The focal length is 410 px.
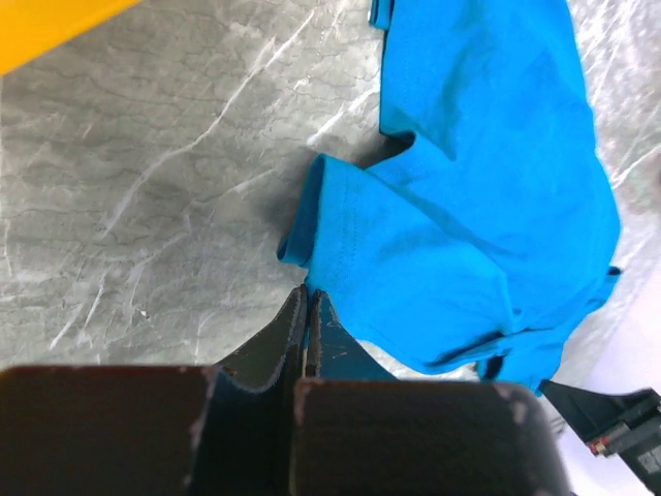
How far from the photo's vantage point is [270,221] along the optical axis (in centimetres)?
21.1

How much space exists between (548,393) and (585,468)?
44.3cm

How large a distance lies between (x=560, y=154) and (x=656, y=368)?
62.6 cm

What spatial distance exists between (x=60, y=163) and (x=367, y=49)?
0.479ft

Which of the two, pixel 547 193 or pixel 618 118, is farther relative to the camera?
pixel 618 118

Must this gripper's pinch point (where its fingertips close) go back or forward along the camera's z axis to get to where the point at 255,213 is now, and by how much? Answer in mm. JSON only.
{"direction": "forward", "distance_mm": 55}

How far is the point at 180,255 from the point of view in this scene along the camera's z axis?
0.19 m

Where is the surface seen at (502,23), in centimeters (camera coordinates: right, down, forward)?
(10.4, -13.6, 23.9)

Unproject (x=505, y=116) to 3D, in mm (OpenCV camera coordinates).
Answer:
(123, -93, 279)

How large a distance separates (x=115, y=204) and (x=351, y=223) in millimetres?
110

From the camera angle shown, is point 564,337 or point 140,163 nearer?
point 140,163

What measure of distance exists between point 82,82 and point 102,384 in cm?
14.6

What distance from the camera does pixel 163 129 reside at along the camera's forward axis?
0.535 feet

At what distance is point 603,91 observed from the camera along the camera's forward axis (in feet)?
1.15

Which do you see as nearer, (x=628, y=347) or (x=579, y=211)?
(x=579, y=211)

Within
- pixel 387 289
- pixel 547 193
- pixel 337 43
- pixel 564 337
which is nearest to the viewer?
pixel 337 43

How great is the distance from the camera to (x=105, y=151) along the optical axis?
0.507ft

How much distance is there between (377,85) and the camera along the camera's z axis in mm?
212

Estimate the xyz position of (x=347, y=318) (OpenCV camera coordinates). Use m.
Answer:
(0.012, 0.043, 0.257)

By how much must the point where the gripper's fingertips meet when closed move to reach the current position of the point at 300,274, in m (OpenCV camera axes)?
(-0.011, -0.004, 0.089)

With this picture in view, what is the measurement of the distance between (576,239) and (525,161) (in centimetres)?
12.8

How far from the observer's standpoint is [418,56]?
218mm

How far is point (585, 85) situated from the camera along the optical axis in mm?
303

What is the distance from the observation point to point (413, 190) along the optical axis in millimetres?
261

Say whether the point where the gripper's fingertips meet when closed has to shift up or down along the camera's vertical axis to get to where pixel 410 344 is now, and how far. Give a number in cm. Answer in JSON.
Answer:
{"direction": "down", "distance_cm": 6.0}

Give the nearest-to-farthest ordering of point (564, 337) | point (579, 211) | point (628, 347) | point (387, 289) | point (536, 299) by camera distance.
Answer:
point (387, 289) → point (579, 211) → point (536, 299) → point (564, 337) → point (628, 347)

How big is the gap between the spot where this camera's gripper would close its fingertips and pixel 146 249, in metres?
0.08
